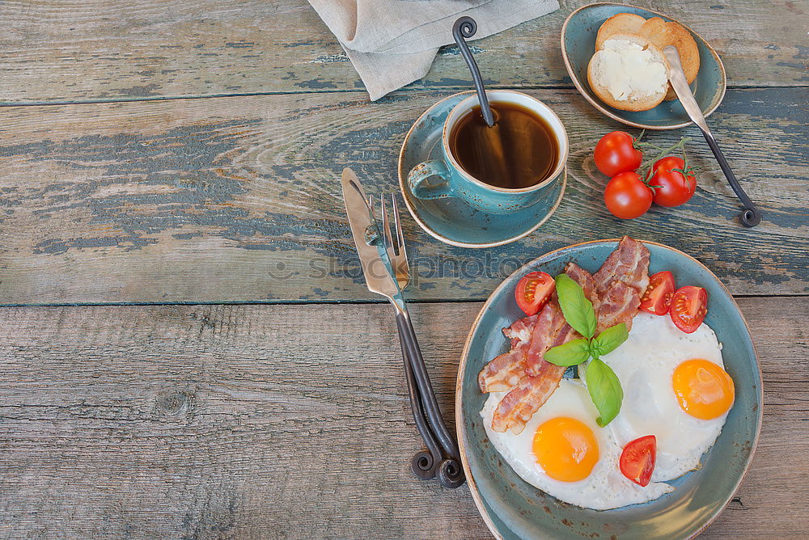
Operator: checking depth order, the surface at 126,53 or the small blue plate at pixel 455,209 nearer the camera?
Robot: the small blue plate at pixel 455,209
Operator: What's the range from the camera to the knife with curled handle at pixel 407,342, in mm?
Robot: roughly 451 millimetres
Operator: Please estimate how far the blue coffee cup at pixel 475,188 lies from the knife with curled handle at pixel 407,342. I need it in mm.
Robot: roughly 121 millimetres
Operator: The fork at pixel 419,370 from the small blue plate at pixel 455,209, distance, in mm?
Robot: roughly 129 millimetres
Operator: So how far away from us is the fork in this picture, in mm?
Robot: roughly 444 millimetres
Operator: please estimate depth for the blue coffee cup
I need it in mm.
Robot: roughly 441 millimetres
Operator: What's the camera depth reading for the surface at 488,222, in mm?
Robot: roughly 479 millimetres
Operator: Report the point-to-point distance between the surface at 333,301 and the surface at 126,53. I need it in mm.
Robot: roughly 308 millimetres
